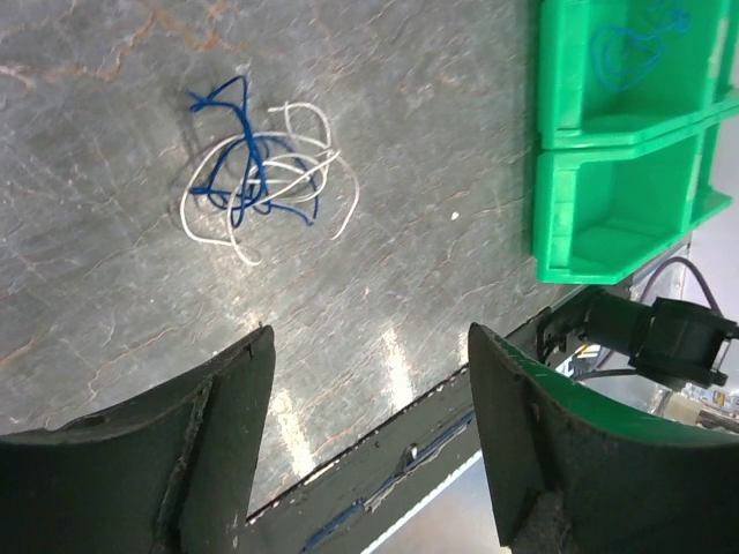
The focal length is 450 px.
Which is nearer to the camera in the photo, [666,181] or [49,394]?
[49,394]

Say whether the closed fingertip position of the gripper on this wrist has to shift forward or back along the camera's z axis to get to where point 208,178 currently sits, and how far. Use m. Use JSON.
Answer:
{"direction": "forward", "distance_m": 0.091}

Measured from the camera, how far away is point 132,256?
0.228 metres

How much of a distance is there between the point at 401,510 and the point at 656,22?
518 mm

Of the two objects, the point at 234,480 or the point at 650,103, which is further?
the point at 650,103

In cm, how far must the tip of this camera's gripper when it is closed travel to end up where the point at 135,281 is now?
14.9

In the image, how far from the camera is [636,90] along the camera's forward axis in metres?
0.450

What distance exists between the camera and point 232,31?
22.7 cm

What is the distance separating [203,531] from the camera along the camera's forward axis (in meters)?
0.087

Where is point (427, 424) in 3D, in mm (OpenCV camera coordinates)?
(47, 135, 417)

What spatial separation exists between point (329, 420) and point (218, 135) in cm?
21.7

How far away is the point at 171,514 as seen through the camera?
0.073 m

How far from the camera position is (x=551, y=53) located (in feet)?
1.124

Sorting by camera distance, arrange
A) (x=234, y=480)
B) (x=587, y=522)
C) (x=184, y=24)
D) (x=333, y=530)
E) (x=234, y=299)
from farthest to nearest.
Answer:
(x=333, y=530) > (x=234, y=299) > (x=184, y=24) > (x=234, y=480) > (x=587, y=522)

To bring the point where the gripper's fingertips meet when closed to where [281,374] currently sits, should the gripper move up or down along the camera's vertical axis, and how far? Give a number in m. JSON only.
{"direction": "down", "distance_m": 0.045}

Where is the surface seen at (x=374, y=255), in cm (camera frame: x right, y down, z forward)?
(-0.1, -1.6, 32.5)

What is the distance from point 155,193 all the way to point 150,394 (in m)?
0.165

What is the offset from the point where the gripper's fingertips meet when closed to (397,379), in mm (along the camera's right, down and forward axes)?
(20, 65, 228)

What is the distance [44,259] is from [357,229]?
176 millimetres

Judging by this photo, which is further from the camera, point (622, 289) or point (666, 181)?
point (622, 289)

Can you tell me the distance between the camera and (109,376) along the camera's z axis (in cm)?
23.7

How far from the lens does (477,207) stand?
1.246ft

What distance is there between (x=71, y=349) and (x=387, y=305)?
20.3 cm

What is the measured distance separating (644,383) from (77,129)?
84.0cm

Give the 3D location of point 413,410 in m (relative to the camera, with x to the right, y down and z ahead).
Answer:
(0.033, 0.117, 0.401)

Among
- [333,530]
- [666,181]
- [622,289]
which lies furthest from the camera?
[622,289]

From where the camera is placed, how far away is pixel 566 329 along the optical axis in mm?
515
